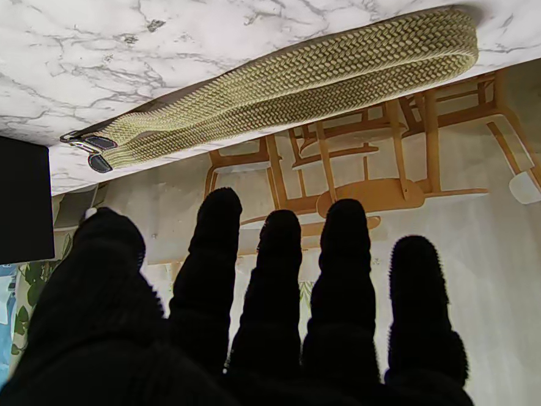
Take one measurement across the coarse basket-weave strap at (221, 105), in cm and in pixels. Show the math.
Real size ≈ 40.4 cm
Opposite edges: (80, 145), (475, 35)
Apparent size = √((475 - 80)² + (145 - 35)²) = 410 px
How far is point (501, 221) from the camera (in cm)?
51.5
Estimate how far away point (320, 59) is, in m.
0.261
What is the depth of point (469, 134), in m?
0.549
